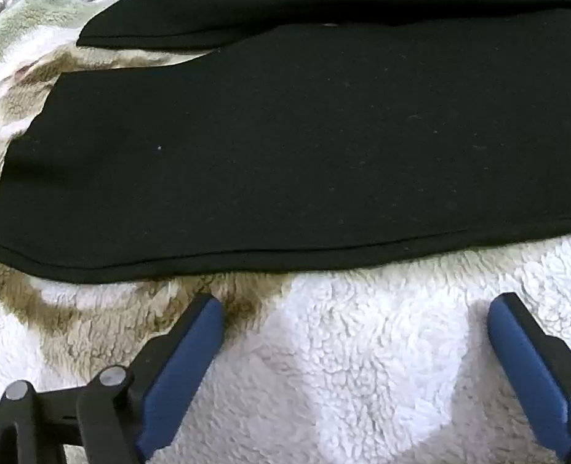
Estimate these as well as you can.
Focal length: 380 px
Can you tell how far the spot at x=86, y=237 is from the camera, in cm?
15.3
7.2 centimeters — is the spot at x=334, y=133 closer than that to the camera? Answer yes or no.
No
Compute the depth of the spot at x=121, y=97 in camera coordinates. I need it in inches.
8.0
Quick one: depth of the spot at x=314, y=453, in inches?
3.7
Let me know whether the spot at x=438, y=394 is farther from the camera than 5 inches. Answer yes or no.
No
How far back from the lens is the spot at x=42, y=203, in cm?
16.8
